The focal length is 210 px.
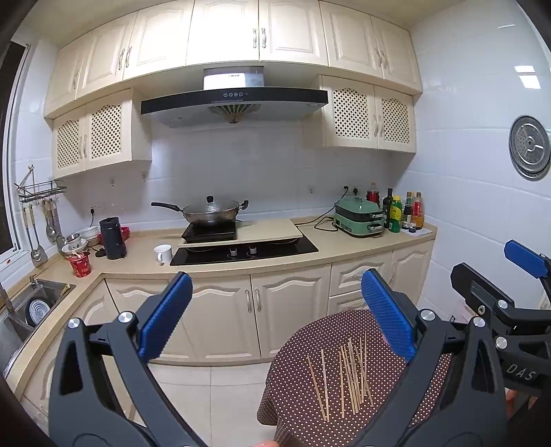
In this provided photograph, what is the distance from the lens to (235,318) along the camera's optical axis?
988 millimetres

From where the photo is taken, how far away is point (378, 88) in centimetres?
110.5

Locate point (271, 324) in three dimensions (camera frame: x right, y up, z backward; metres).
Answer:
(-0.025, -0.613, -1.041)

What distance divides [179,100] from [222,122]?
1.740ft

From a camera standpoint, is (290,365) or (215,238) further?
(215,238)

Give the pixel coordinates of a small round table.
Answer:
(300, 399)

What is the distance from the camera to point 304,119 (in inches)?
53.30

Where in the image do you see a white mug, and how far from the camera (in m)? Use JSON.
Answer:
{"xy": [164, 254], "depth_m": 0.927}

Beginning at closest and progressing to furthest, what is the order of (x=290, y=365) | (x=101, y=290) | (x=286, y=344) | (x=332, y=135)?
(x=290, y=365), (x=286, y=344), (x=101, y=290), (x=332, y=135)

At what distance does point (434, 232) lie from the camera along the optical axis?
114.0 cm

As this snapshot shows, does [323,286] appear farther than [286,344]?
Yes

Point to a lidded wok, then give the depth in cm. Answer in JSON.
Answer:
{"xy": [210, 211], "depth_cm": 107.8}

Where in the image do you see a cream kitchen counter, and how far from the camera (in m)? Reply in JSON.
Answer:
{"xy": [344, 247], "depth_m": 1.084}

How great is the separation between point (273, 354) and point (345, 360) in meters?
0.804

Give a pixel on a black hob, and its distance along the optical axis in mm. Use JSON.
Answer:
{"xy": [245, 252], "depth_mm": 1063}

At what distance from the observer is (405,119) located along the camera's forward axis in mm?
1189

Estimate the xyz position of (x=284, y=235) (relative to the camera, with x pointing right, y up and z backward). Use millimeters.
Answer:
(43, -122, -1091)

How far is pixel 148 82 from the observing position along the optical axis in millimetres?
856

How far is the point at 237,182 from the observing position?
4.616 feet

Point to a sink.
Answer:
(53, 290)

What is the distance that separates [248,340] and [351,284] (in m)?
0.662

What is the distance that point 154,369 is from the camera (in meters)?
0.944

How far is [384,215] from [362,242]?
33.9 cm
